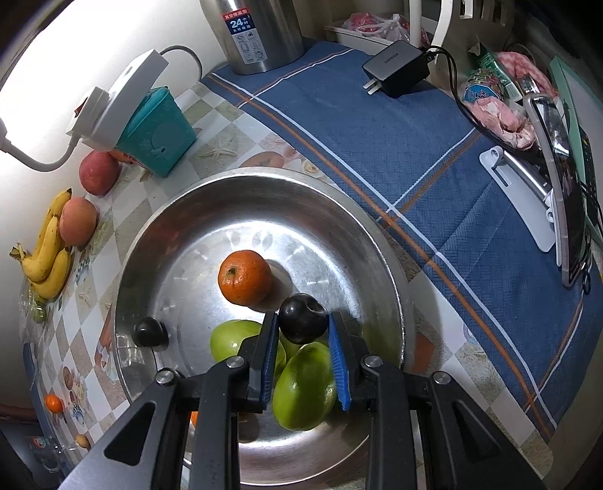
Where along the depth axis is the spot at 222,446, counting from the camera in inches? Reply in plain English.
The z-distance from the camera to the spot at 222,446 is 1.6 in.
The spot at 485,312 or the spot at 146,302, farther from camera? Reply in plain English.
Seen from the camera, of the spot at 485,312 and the spot at 146,302 the further one is the spot at 146,302.
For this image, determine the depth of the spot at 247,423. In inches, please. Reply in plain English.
From the lens, the spot at 247,423 is about 5.5 in away.
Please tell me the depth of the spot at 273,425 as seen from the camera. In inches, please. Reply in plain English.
The camera is separated from the spot at 273,425 by 5.3 in.
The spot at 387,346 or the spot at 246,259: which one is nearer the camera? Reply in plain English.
The spot at 387,346 and the spot at 246,259 differ in depth, and the closer of them is the spot at 387,346.
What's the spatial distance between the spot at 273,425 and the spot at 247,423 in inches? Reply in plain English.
The distance of the spot at 273,425 from the spot at 247,423 is about 0.8 in.
